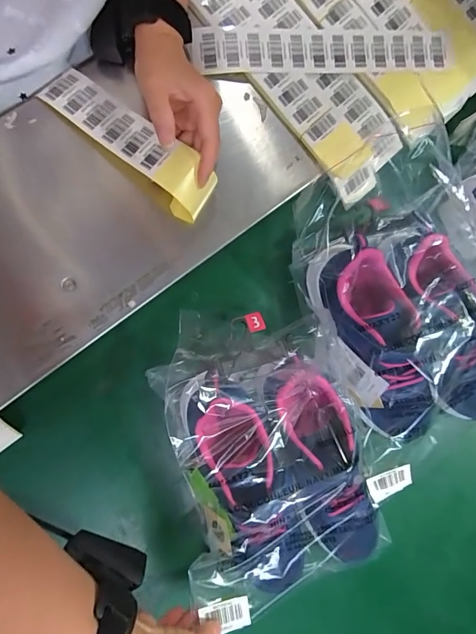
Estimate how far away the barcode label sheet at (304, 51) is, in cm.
43.7
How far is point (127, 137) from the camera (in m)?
0.373
